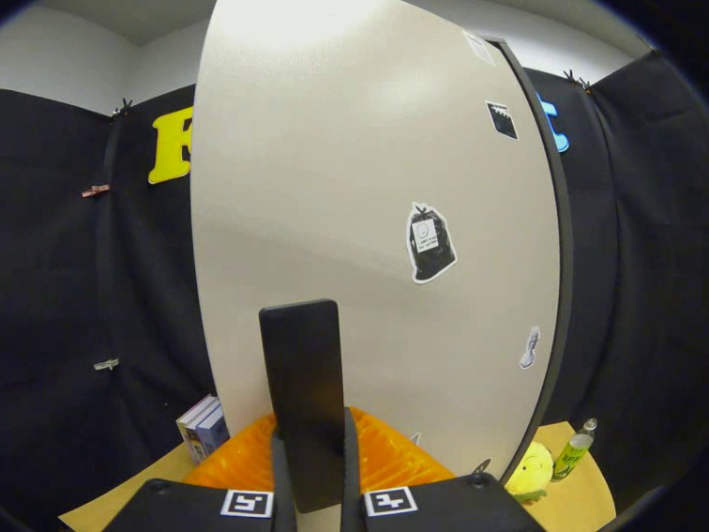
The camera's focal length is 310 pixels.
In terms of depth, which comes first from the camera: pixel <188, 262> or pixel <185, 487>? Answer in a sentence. The nearer to the camera, of pixel <188, 262> and pixel <185, 487>, is pixel <185, 487>.
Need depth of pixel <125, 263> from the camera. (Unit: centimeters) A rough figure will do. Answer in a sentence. Relative to the camera, pixel <125, 263> sits at a depth of 80 cm.
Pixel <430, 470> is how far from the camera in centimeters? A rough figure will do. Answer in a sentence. The camera sees pixel <430, 470> at a depth of 8 cm.
